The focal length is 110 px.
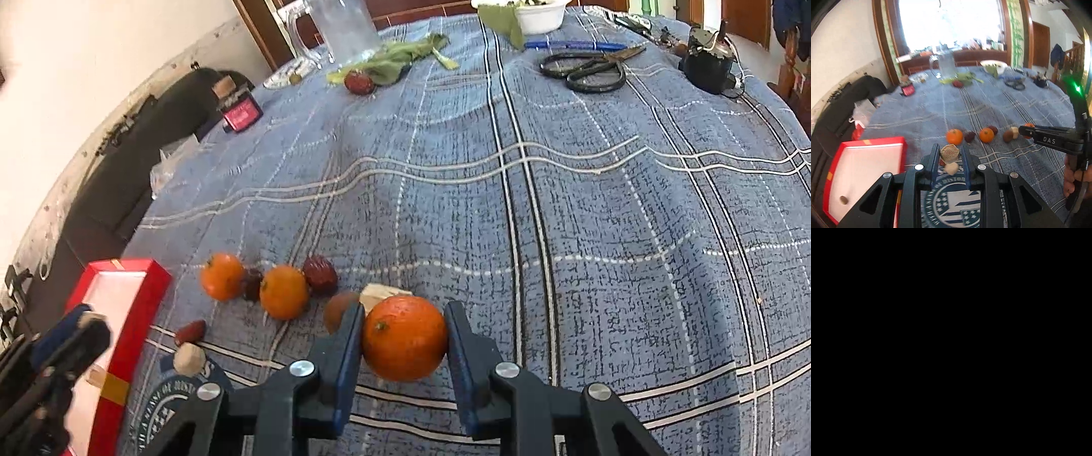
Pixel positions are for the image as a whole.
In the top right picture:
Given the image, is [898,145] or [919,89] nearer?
[898,145]

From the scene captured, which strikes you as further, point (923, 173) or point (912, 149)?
point (912, 149)

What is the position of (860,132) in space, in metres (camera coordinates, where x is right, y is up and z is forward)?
(-0.614, -0.094, 0.547)

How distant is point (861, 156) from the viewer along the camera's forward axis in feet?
0.701

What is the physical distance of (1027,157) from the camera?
0.170 meters

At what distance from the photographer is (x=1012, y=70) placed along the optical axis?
1.798ft

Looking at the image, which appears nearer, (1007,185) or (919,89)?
(1007,185)

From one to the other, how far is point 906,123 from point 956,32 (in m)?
1.134

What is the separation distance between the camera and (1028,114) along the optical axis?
25.8 centimetres

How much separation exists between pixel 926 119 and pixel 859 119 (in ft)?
2.108

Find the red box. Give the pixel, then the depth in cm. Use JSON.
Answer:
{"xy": [864, 168], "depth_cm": 18.5}

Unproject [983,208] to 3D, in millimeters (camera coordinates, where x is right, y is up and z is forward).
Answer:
(19, -51, 43)

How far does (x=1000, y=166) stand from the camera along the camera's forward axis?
0.561 ft

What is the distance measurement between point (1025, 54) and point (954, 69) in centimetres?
95.4

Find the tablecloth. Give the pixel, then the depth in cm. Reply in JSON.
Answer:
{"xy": [986, 108], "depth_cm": 29.1}

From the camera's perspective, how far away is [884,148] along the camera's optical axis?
0.237 meters

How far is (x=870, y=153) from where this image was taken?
222 mm

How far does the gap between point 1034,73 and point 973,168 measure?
0.763m

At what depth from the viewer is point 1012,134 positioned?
20.5cm
